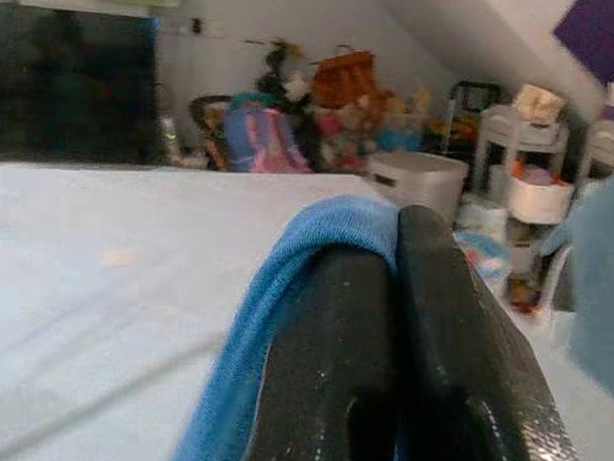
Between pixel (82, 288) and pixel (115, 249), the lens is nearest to pixel (82, 288).
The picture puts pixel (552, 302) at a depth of 84 cm.
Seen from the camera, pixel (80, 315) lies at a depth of 43 cm.
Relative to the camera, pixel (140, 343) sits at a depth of 39 cm.
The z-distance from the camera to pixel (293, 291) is 8 cm.
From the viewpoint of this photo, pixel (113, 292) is 47 cm away.
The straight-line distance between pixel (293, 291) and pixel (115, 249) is 52 cm.
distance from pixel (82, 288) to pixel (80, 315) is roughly 5 cm
